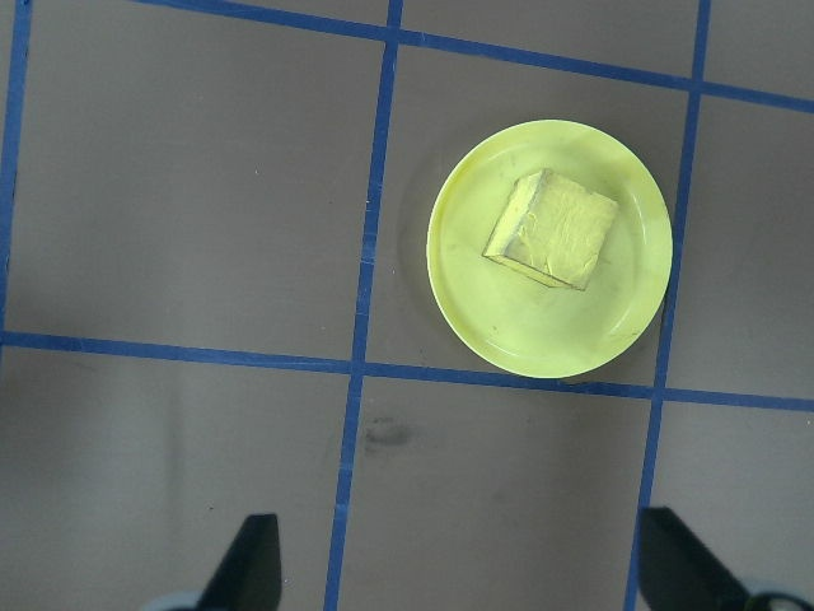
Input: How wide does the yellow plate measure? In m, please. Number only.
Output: 0.183
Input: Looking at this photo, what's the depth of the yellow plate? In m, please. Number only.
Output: 0.437
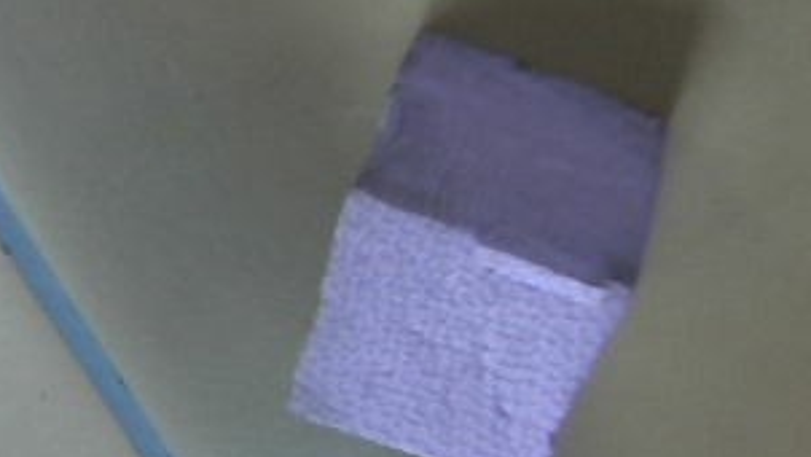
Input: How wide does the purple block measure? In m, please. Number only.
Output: 0.053
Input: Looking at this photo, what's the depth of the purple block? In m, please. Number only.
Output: 0.221
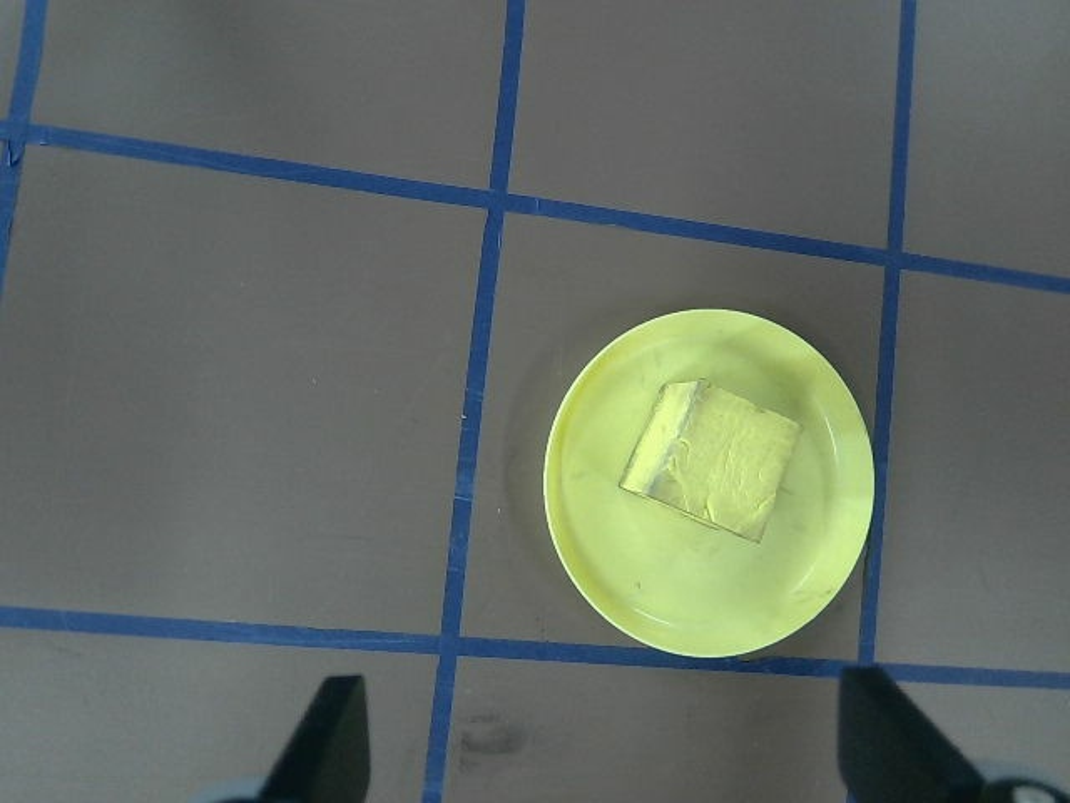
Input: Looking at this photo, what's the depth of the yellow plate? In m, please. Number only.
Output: 0.420
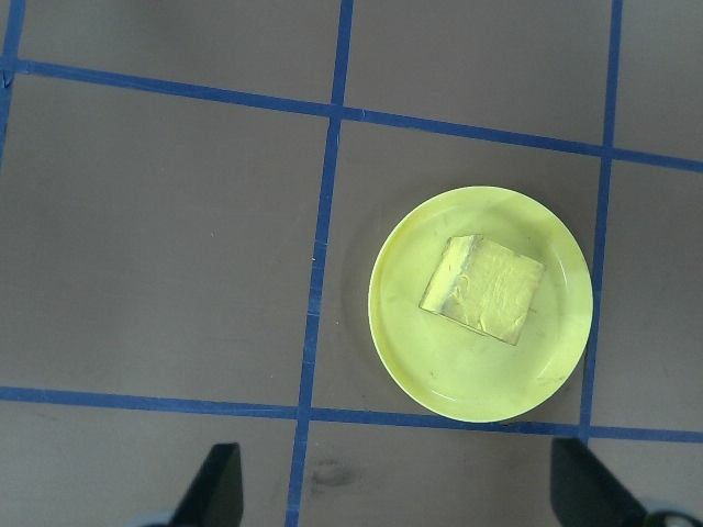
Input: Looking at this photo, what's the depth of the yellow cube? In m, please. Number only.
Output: 0.351
